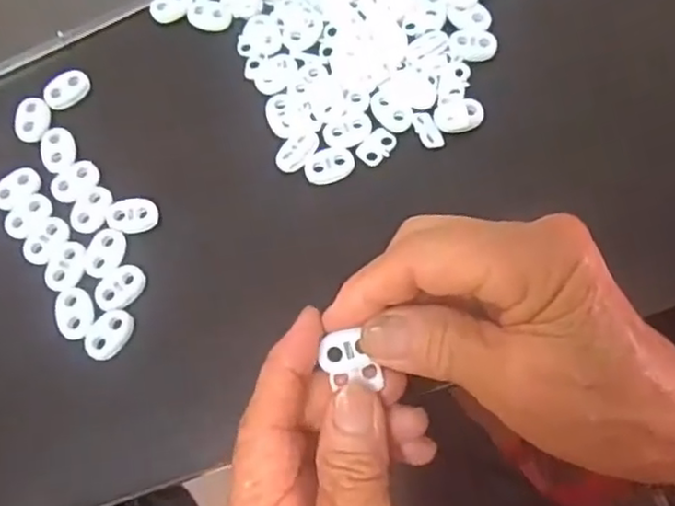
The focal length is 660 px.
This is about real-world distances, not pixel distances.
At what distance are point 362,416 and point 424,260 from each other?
0.059 metres

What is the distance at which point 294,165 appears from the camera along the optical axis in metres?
0.295

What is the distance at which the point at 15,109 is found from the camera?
0.310 metres

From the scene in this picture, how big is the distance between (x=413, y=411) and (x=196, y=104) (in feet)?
0.579

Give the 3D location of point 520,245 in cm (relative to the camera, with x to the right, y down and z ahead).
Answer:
(5.4, -0.2, 19.2)

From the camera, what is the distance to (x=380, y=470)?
216mm

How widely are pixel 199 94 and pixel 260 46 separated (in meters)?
0.038

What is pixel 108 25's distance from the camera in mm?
328

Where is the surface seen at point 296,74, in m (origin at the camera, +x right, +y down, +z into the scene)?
(-0.019, -0.085, 0.310)

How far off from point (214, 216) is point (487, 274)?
14.4cm

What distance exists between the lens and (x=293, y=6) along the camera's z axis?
0.322m

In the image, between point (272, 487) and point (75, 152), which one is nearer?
point (272, 487)

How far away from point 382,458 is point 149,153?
17.6 cm

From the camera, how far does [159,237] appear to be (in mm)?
292

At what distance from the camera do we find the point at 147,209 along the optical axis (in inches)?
11.58

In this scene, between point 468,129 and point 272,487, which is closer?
point 272,487

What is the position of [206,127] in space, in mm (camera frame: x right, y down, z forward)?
(-61, -59, 308)

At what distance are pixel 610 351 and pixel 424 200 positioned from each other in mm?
132

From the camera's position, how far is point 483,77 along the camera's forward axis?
1.010 ft

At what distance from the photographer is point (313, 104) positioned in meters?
0.303
